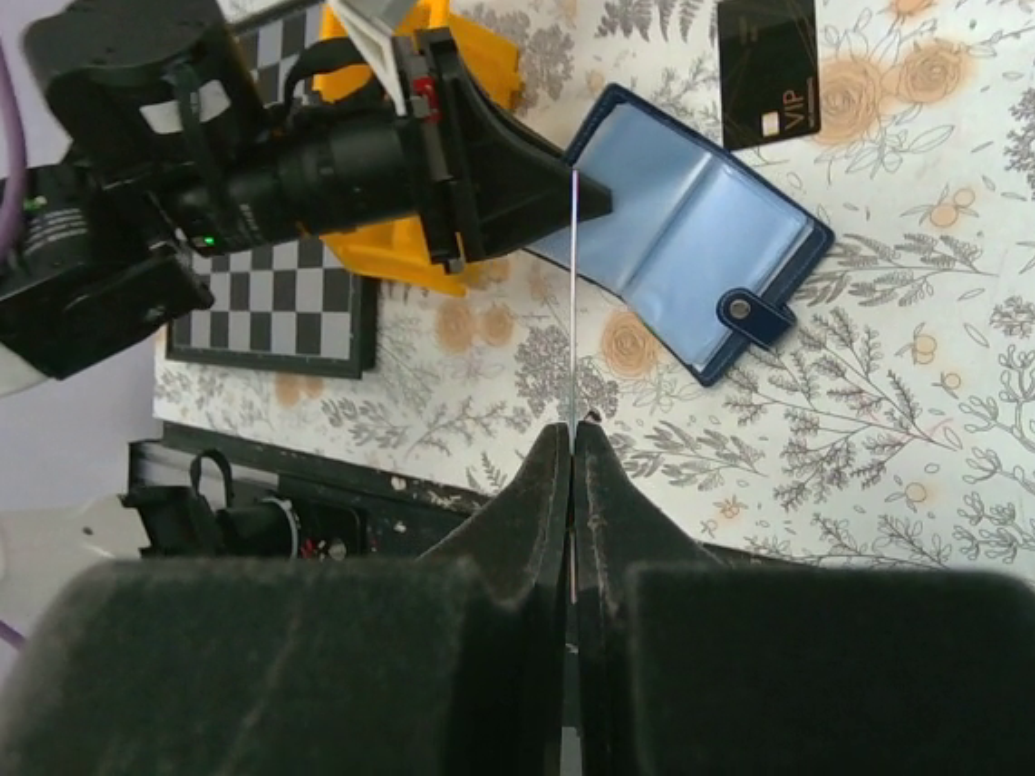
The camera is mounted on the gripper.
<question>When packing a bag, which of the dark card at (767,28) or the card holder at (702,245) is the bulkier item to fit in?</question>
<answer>the card holder</answer>
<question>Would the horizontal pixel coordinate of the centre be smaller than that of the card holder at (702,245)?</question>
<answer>yes</answer>
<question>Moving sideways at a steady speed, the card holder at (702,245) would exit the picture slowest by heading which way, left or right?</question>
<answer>left</answer>
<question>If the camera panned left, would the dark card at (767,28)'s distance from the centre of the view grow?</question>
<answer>yes</answer>
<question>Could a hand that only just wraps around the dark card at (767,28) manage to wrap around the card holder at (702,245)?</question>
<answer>no</answer>
